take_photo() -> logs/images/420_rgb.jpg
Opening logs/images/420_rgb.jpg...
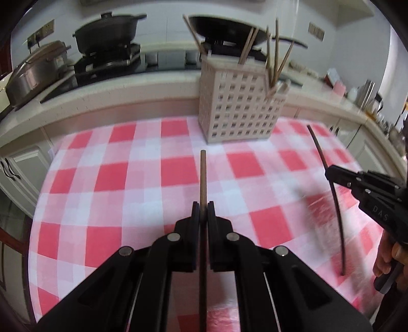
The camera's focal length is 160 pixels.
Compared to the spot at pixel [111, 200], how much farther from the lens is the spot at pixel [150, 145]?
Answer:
0.081 meters
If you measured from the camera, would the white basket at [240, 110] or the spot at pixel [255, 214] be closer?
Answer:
the spot at pixel [255, 214]
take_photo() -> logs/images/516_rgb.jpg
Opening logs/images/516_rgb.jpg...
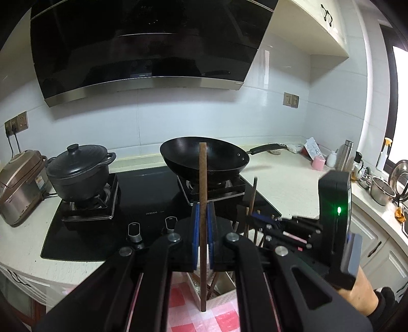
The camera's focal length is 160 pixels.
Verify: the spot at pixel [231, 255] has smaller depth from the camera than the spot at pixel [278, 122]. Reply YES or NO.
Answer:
YES
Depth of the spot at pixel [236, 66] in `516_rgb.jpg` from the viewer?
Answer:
0.557 meters
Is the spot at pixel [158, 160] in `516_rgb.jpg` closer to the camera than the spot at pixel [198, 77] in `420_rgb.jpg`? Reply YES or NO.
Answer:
NO
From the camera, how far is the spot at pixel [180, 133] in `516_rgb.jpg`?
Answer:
0.774 meters
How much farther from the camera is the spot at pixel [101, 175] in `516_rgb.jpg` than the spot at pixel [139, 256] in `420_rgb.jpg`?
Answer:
0.338 meters
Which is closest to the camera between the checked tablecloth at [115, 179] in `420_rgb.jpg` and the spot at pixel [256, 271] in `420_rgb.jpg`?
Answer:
the spot at pixel [256, 271] in `420_rgb.jpg`
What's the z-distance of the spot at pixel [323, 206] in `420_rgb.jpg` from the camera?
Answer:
0.214 meters
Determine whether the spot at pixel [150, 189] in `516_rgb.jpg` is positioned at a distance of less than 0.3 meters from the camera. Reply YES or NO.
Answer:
NO
